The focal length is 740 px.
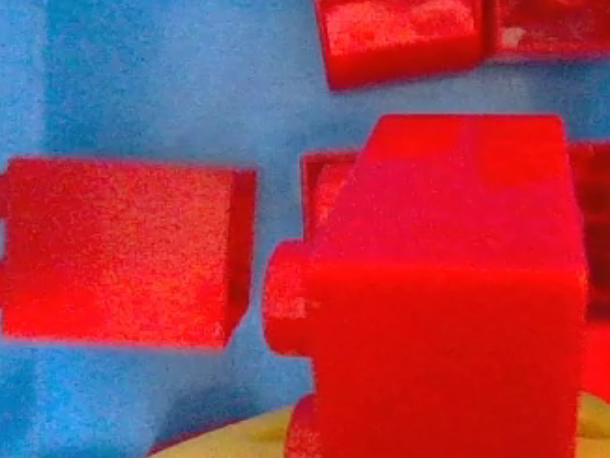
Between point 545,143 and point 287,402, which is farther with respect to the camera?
point 287,402

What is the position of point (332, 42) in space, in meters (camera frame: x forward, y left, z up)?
(0.139, -0.005, 0.036)

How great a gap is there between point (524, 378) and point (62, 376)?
0.461 ft

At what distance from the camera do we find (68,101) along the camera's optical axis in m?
0.162

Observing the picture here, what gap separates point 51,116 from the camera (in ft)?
0.535

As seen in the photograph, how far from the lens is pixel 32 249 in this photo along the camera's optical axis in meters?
0.135

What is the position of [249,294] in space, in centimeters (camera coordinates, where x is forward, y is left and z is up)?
(16.2, 1.1, -1.4)

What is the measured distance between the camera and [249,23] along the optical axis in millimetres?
158

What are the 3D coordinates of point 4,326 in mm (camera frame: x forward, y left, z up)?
(137, 51, -16)

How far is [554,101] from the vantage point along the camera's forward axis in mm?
156

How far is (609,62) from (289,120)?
0.238ft

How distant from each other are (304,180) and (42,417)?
0.258 ft

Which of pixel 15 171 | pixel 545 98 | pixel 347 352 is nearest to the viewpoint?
pixel 347 352

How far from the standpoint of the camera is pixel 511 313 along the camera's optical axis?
0.045m

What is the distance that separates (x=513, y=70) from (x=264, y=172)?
0.059 meters

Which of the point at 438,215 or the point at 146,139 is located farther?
the point at 146,139

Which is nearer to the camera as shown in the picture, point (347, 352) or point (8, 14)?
point (347, 352)

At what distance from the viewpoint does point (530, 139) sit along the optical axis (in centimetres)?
6.4

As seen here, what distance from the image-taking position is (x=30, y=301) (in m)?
0.136

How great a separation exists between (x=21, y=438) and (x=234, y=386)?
0.144 feet

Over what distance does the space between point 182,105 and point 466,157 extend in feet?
0.357

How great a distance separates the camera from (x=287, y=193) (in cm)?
16.2

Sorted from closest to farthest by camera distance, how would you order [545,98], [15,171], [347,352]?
[347,352] → [15,171] → [545,98]
